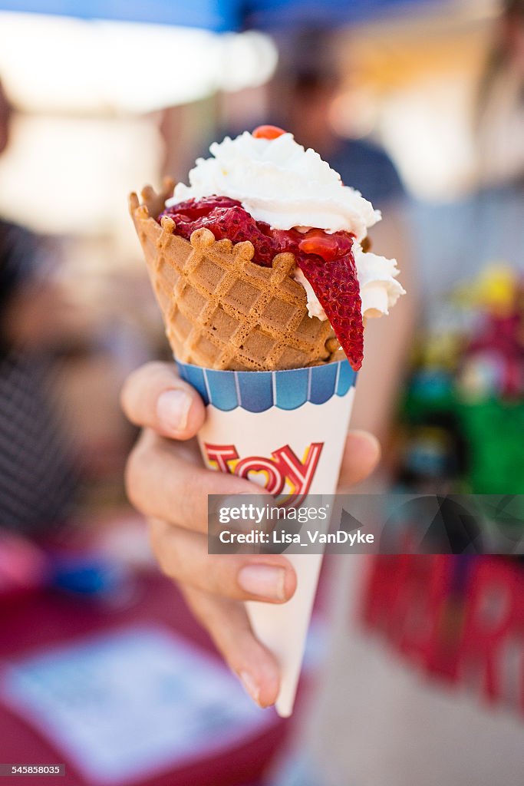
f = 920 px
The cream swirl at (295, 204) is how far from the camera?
30.2 centimeters.
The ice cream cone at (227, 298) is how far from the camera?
31.7 centimeters.
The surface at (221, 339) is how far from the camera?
32.2 centimeters.
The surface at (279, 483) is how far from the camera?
33.0 centimeters.
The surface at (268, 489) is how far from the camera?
33.0 centimeters.
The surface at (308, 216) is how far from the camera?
30.3 centimeters.
